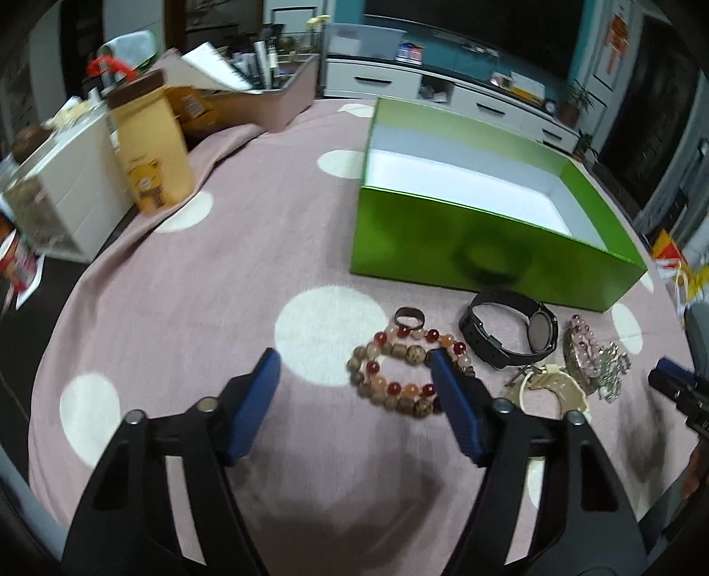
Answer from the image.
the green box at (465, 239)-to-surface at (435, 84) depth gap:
1.283 metres
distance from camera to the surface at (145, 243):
0.190 metres
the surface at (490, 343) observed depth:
0.148 metres
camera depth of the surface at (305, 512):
0.099 metres
